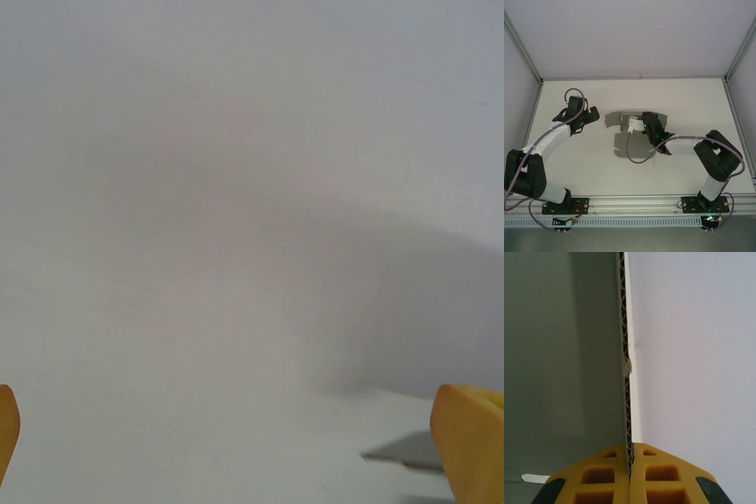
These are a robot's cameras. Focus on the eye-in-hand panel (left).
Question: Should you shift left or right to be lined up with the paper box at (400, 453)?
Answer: right

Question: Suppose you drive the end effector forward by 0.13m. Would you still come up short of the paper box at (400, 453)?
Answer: no

